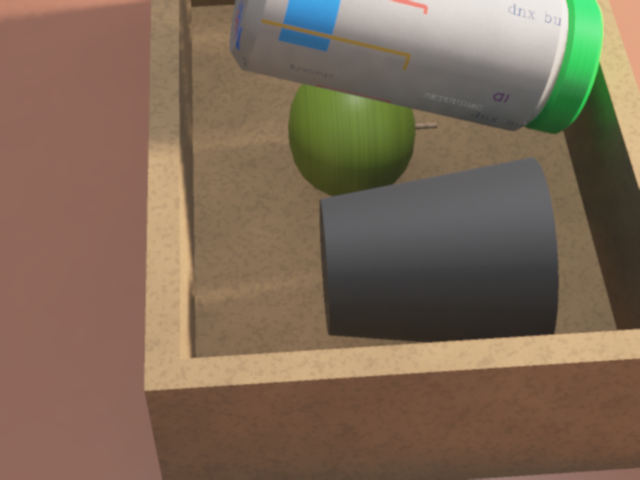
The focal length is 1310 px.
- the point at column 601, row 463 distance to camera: 50 centimetres
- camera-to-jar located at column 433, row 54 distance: 51 centimetres
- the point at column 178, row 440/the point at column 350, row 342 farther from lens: the point at column 350, row 342
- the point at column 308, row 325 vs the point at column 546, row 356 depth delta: 10 centimetres
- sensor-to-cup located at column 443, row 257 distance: 49 centimetres
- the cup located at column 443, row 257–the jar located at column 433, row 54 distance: 8 centimetres
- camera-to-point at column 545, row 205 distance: 49 centimetres
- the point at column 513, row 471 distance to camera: 50 centimetres
